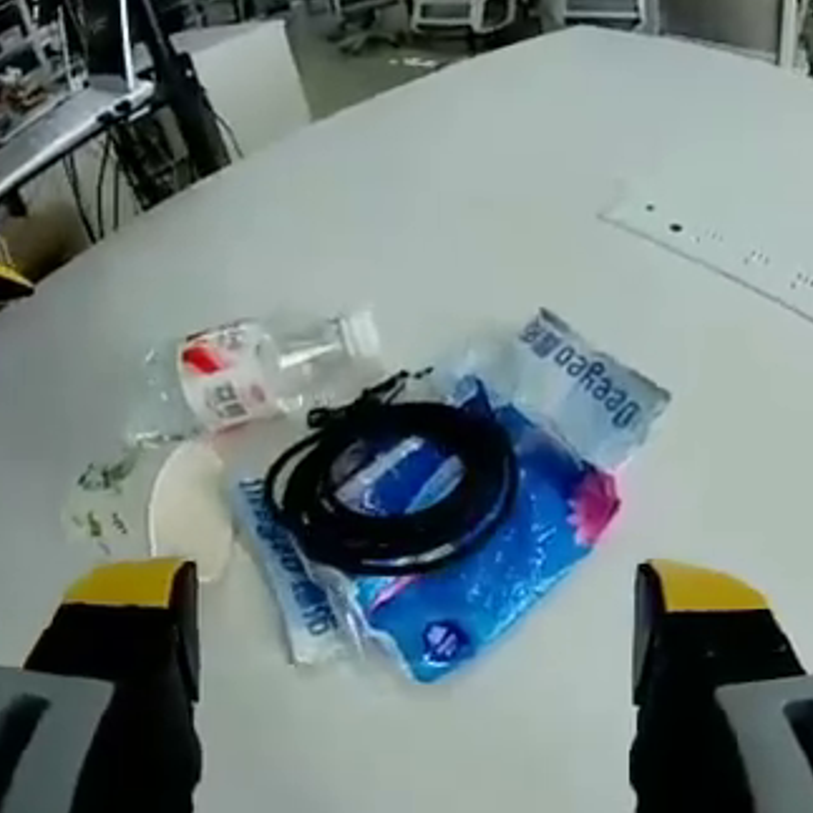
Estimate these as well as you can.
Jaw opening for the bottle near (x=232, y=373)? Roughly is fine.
A grasp on the bottle near (x=232, y=373) requires a jaw opening of about 57 mm.
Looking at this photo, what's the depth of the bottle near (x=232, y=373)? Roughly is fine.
The distance between the camera and the bottle near (x=232, y=373) comes out to 283 mm.
